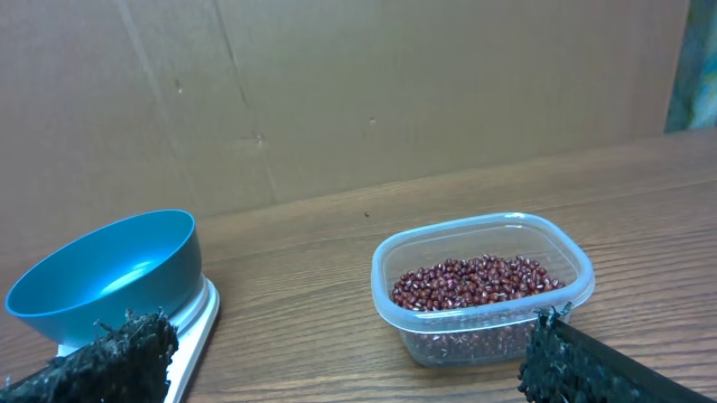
Input: Along the gripper's pointing direction, would the empty blue bowl at (106, 274) lie beyond a 70 centimeters advance? Return a boolean.
Output: false
Input: Is the empty blue bowl at (106, 274) rightward of where the gripper currently is? Return a boolean.
Output: false
